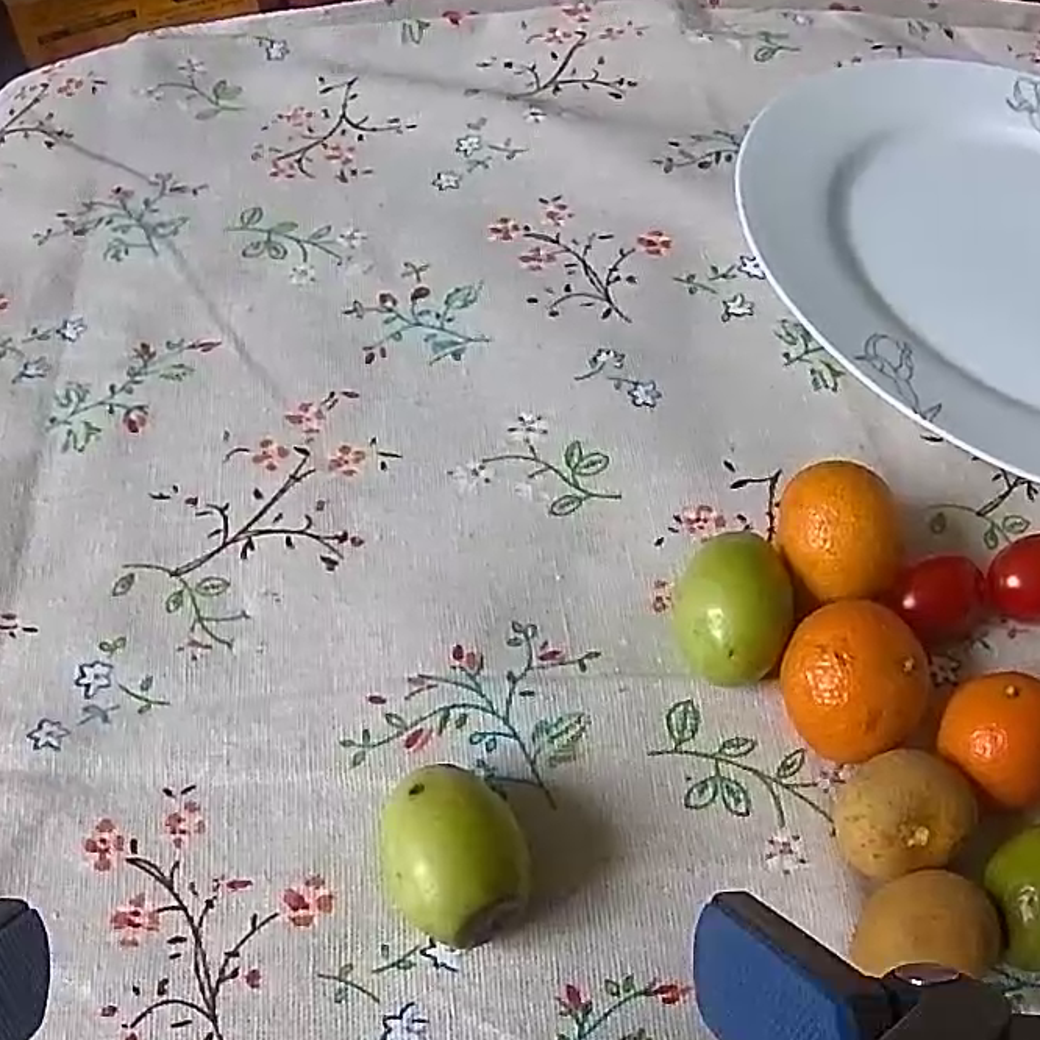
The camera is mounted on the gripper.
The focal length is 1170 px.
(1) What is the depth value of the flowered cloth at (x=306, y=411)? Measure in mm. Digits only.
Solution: 308
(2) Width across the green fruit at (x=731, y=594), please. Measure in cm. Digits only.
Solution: 2.6
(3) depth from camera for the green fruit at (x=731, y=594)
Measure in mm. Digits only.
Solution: 237
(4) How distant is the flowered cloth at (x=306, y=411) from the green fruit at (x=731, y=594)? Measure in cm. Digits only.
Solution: 12.8
